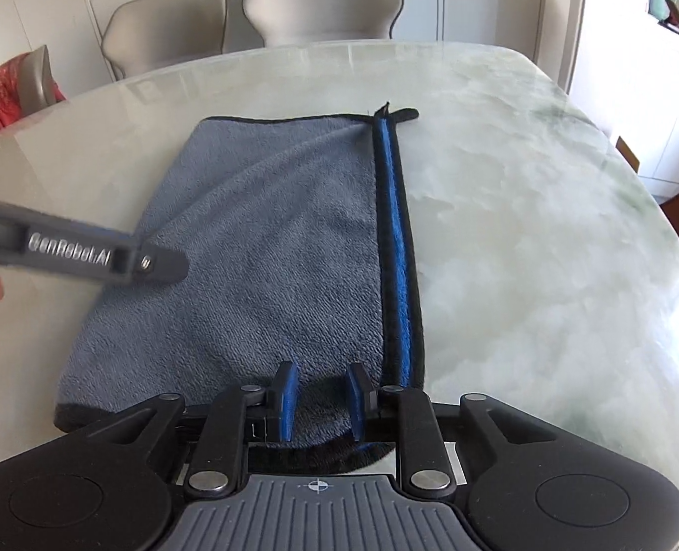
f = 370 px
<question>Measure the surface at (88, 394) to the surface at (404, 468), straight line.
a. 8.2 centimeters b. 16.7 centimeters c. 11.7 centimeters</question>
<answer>b</answer>
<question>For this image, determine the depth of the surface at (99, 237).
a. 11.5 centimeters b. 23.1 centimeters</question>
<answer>a</answer>
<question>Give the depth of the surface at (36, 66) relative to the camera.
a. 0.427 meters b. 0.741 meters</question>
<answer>b</answer>
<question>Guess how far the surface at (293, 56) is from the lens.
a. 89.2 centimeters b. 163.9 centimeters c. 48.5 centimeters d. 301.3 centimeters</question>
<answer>c</answer>
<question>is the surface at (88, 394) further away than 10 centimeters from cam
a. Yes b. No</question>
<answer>a</answer>
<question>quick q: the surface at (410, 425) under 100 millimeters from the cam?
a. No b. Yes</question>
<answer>b</answer>
